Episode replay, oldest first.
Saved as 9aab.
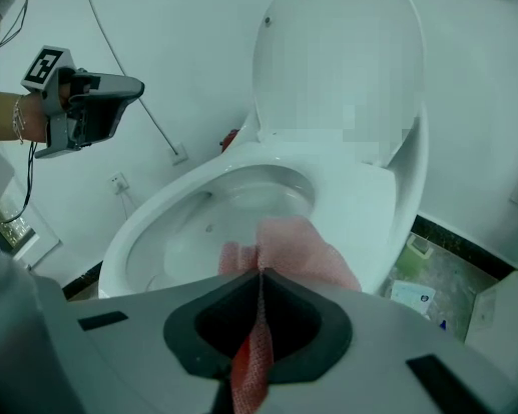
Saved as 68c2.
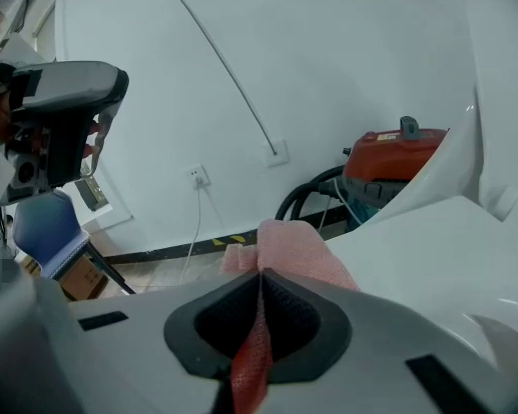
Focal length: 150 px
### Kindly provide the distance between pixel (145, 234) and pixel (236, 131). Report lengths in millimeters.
804 mm

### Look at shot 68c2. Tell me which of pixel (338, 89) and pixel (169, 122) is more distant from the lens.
Pixel (169, 122)

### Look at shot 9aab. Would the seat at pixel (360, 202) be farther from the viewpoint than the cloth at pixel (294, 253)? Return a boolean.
True

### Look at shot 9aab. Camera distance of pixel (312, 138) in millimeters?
281 mm

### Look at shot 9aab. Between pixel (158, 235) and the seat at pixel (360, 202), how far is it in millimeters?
335 mm

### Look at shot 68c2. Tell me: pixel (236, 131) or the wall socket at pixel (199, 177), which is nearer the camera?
Pixel (236, 131)

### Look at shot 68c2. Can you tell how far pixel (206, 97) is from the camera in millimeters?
468 mm

